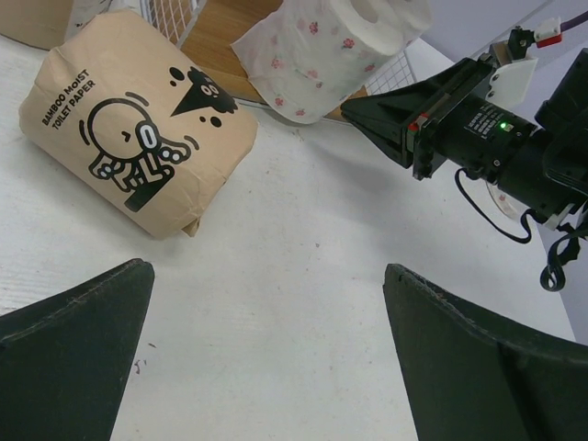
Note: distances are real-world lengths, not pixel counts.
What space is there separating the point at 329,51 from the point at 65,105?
225 millimetres

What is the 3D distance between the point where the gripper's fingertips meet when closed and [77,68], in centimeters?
15.5

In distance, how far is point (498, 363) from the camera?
72mm

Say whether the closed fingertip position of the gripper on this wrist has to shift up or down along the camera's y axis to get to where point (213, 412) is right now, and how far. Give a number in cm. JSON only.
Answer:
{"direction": "down", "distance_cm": 11.5}

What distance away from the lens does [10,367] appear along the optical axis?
0.07m

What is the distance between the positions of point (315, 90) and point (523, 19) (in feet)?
1.98

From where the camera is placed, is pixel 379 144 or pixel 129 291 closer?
pixel 129 291

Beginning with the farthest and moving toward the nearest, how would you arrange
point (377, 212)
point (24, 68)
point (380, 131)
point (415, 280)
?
point (377, 212) → point (380, 131) → point (24, 68) → point (415, 280)

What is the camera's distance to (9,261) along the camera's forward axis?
0.757 ft

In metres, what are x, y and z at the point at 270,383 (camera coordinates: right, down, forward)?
(-0.019, 0.127, 0.308)

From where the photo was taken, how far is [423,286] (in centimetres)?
11.4

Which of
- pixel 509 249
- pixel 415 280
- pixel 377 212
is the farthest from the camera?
pixel 509 249

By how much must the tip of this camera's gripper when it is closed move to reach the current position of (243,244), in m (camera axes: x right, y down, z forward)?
(-0.033, 0.002, 0.192)

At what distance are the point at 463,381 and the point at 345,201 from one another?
366 mm

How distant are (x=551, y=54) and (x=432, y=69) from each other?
0.30 m

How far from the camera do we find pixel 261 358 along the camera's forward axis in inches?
12.23

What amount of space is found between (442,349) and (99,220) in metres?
0.25

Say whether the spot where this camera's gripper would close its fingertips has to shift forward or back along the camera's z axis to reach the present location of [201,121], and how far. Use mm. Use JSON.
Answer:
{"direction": "forward", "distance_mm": 86}

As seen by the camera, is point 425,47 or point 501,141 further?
point 425,47

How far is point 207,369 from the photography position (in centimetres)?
28.1

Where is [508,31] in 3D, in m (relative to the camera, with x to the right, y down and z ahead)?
(0.413, -0.364, 0.778)

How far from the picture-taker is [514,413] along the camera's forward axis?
6.7 cm

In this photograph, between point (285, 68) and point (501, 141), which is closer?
point (501, 141)

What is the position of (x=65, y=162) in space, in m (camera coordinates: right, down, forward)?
(-0.137, -0.035, 0.233)

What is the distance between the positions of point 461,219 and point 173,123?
1.625ft

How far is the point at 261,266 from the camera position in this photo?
34.3 cm

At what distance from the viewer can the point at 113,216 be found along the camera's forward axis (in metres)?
0.28
